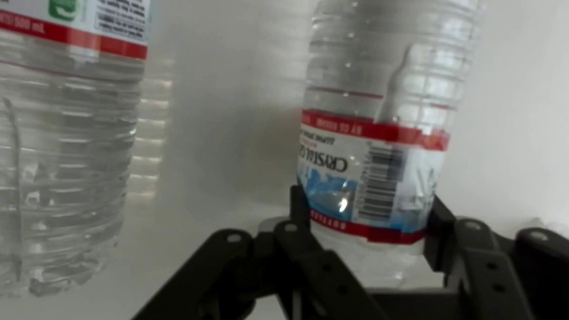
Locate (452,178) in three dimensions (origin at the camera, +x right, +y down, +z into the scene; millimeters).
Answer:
(91, 10, 197)

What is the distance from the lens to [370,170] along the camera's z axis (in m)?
0.128

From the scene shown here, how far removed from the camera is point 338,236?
0.450 feet

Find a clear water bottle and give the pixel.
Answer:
(377,175)

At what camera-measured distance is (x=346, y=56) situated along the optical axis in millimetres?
127

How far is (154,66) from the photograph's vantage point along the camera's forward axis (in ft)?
0.588

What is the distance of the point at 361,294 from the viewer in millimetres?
85

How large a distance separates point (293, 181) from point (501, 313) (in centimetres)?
12.7

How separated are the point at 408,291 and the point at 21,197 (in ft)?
0.420

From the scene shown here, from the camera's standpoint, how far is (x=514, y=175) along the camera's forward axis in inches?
7.76

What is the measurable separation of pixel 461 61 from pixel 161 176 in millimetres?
146

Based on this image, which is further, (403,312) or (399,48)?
(399,48)

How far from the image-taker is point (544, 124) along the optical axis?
0.191 meters

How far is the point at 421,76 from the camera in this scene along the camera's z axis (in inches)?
4.75

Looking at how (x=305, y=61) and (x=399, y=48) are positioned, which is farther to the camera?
(x=305, y=61)

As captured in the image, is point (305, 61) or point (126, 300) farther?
point (126, 300)

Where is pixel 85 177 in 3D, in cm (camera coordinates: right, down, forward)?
(-7.1, 0.6, 13.5)

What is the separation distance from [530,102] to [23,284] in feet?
0.790
